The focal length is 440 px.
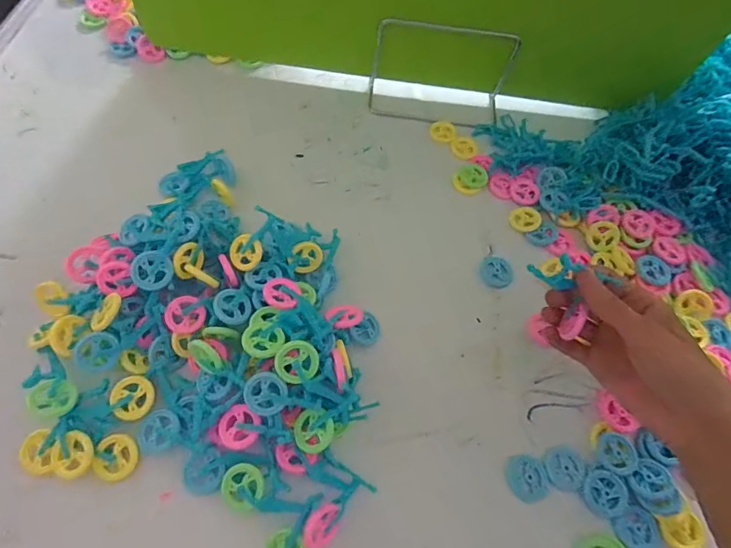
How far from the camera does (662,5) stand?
467 millimetres

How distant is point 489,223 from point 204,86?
348 mm

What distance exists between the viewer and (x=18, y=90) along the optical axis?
44.0 centimetres

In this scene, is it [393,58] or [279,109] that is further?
[393,58]

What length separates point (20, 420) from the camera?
32.2 cm

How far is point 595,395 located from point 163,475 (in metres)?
0.337

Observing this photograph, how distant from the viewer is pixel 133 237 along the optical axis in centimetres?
34.6

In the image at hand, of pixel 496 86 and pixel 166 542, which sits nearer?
pixel 166 542

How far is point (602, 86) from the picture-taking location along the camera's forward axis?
0.552 m

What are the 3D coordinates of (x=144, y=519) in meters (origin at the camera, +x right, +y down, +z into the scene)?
(-0.150, 0.164, 0.305)

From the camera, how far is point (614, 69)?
527 millimetres

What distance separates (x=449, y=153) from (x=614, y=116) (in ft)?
0.646

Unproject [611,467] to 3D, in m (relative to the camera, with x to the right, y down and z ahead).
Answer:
(0.181, 0.142, 0.350)

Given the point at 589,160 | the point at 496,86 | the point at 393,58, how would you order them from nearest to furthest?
the point at 589,160
the point at 496,86
the point at 393,58

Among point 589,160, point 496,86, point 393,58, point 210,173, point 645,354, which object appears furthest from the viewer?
point 393,58

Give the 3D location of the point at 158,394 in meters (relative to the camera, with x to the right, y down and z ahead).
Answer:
(-0.153, 0.087, 0.325)

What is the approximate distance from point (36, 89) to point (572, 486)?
0.629 m

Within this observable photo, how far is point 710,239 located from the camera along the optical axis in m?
0.454

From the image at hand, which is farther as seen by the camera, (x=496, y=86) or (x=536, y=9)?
(x=536, y=9)

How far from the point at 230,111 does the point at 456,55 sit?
10.92 inches

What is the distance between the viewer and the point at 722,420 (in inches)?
10.79

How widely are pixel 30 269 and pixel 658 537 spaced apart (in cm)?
53.4

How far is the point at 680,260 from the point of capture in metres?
0.431
